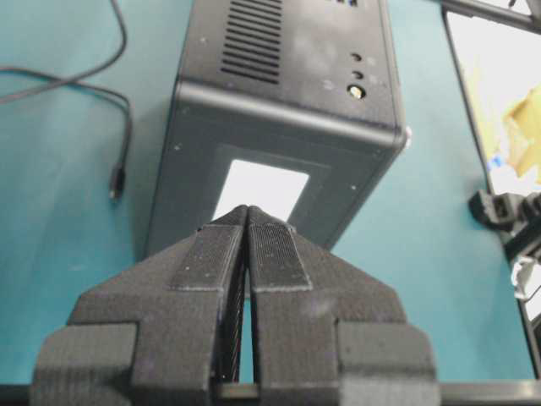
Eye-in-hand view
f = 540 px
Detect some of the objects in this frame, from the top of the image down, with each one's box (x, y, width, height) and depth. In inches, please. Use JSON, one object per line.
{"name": "black cable", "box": [0, 0, 133, 199], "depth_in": 17.2}
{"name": "black metal box", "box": [147, 0, 260, 254], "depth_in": 10.3}

